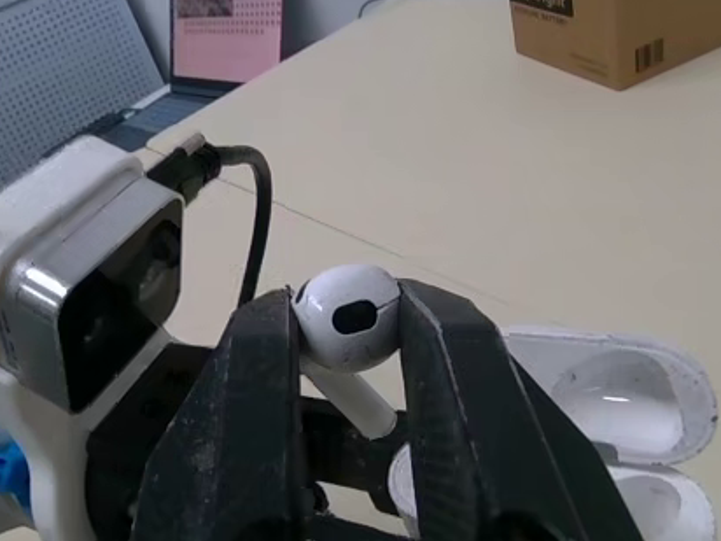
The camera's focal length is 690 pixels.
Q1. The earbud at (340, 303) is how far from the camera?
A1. 0.095m

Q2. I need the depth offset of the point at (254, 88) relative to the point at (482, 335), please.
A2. 0.652m

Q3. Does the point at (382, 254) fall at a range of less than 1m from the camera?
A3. Yep

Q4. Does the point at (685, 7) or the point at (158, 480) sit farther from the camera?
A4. The point at (685, 7)

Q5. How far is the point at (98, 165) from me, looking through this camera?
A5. 0.139m

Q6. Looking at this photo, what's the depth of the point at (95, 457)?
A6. 0.158m

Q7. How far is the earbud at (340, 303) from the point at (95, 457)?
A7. 0.095m

